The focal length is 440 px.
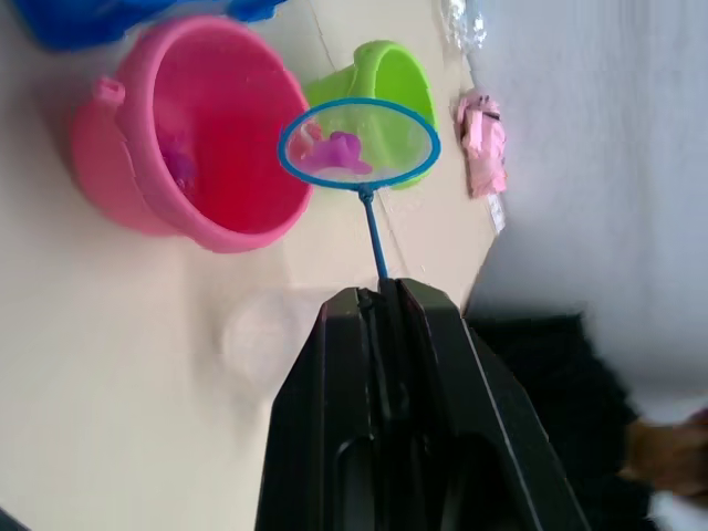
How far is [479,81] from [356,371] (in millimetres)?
806

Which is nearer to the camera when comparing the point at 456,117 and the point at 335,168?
the point at 335,168

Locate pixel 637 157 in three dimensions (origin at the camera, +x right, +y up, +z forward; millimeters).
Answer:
(498, 184, 749)

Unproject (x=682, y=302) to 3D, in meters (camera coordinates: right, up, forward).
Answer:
(0.673, -0.081, 0.876)

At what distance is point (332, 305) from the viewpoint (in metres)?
0.079

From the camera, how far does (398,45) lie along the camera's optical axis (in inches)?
13.90

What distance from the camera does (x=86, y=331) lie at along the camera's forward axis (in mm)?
242

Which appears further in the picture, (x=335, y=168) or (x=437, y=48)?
(x=437, y=48)

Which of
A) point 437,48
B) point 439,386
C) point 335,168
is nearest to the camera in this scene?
point 439,386

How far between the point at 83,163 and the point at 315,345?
0.717 feet

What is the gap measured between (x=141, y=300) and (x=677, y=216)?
891 mm

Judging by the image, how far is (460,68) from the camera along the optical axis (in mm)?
684

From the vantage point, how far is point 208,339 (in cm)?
30.5

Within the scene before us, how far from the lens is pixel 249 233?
236 millimetres

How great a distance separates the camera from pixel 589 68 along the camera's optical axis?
2.295ft

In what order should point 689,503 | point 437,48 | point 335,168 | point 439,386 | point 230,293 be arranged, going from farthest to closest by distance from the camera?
point 689,503 → point 437,48 → point 230,293 → point 335,168 → point 439,386

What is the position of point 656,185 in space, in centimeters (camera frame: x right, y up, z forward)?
(54.0, 13.8, 76.2)

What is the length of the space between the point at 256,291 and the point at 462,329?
0.928 ft

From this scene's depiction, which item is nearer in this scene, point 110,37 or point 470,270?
point 110,37

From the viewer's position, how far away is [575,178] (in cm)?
82.1

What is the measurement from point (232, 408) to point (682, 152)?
2.625 ft

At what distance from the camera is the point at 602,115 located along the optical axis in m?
0.734

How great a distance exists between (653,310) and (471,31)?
2.247ft
